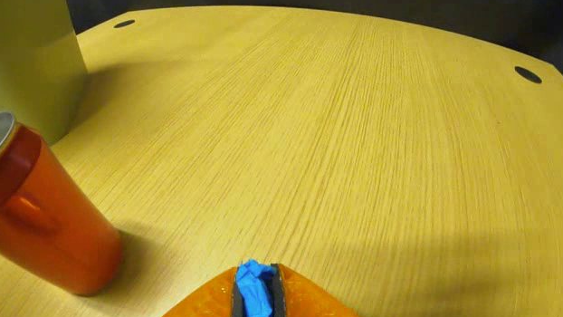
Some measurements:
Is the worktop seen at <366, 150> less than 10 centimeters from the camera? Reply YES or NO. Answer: NO
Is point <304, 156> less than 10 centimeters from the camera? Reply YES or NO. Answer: NO
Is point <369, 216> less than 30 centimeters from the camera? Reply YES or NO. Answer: YES
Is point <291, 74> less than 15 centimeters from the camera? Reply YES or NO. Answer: NO
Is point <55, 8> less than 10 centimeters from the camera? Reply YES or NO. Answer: NO
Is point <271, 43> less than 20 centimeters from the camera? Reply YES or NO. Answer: NO
